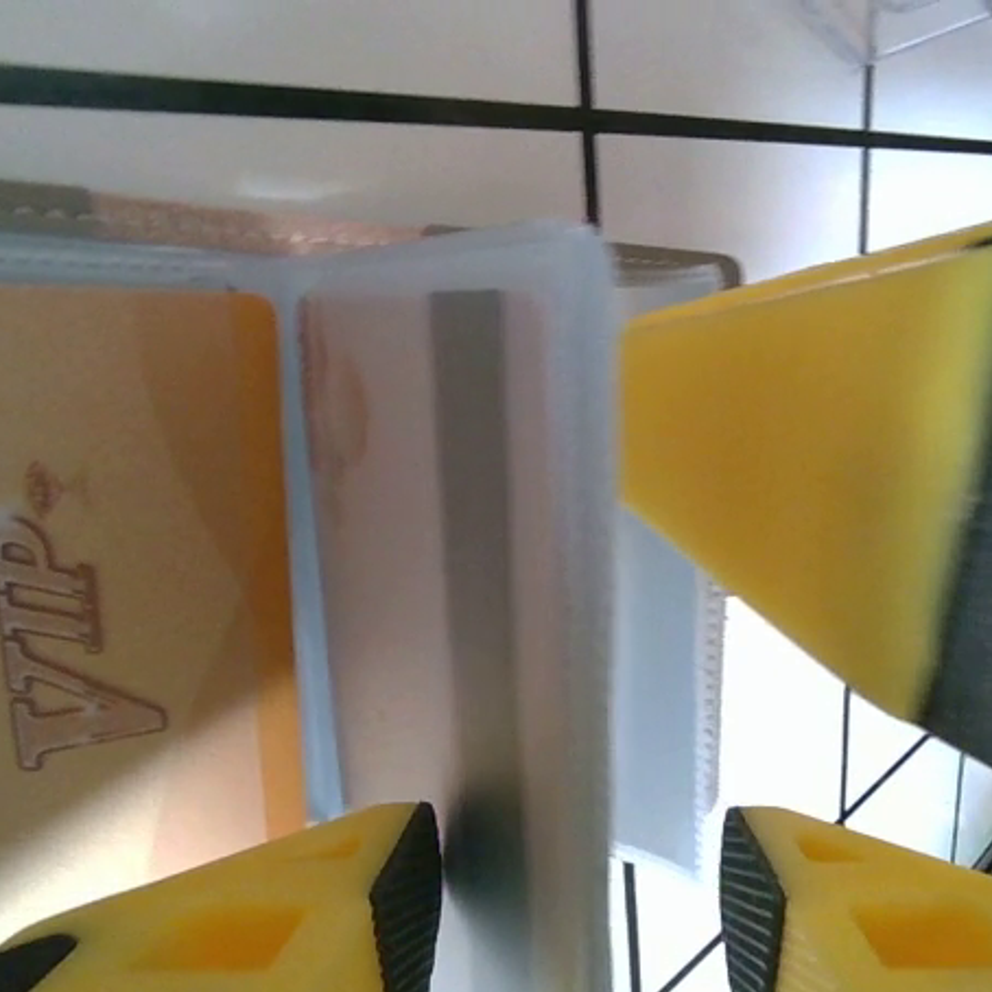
- Is the tan-yellow credit card near x=81, y=636 on the gripper's line, within 3 centimetres?
a) Yes
b) No
- b
- What's the depth to the tan-yellow credit card near x=81, y=636?
a) 9 centimetres
b) 41 centimetres
c) 20 centimetres
d) 5 centimetres
- a
